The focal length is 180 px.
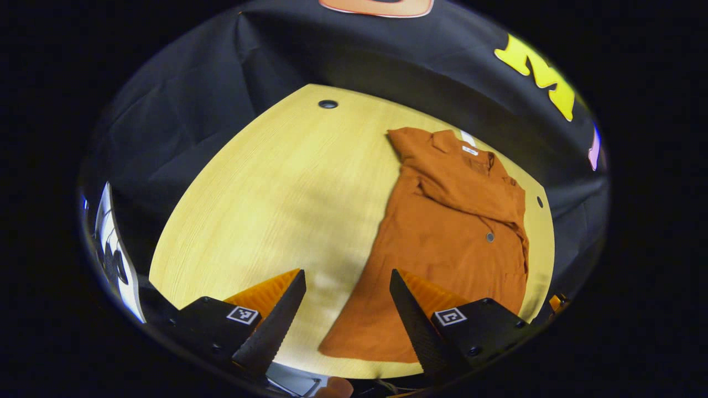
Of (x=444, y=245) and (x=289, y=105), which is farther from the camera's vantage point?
(x=289, y=105)

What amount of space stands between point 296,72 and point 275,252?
0.543 metres

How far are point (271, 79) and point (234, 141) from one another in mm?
286

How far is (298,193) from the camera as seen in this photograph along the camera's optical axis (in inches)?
11.39

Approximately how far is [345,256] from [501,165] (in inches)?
20.06

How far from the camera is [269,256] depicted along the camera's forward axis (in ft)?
0.771

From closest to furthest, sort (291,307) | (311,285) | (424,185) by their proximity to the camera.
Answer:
(291,307) < (311,285) < (424,185)

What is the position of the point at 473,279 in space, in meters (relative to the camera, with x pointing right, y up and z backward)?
(0.220, -0.159, -0.235)

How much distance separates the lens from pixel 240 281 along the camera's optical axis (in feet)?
0.676

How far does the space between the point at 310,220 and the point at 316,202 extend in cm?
3.7

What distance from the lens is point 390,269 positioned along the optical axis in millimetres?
244

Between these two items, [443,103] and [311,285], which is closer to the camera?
[311,285]

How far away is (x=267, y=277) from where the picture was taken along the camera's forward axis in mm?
219

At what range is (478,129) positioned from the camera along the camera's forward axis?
1.201 ft

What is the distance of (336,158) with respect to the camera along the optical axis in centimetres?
33.4

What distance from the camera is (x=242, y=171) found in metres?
0.295

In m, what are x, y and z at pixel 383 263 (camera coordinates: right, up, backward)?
(0.048, -0.104, -0.249)
